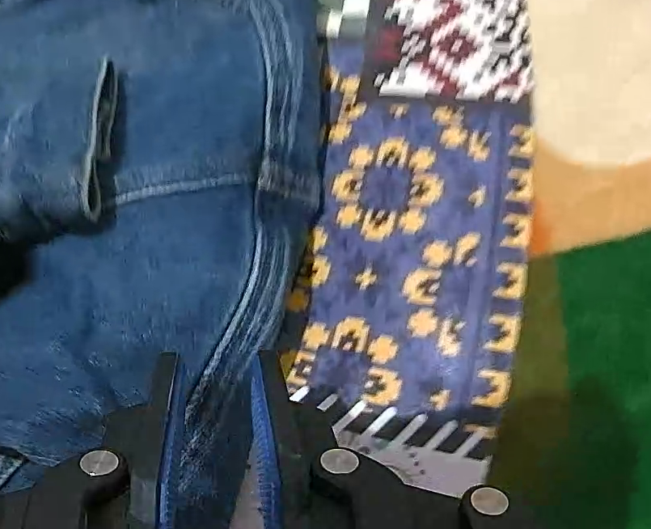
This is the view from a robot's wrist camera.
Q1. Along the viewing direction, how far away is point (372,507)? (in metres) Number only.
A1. 0.072

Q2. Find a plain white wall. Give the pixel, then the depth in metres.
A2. Not visible

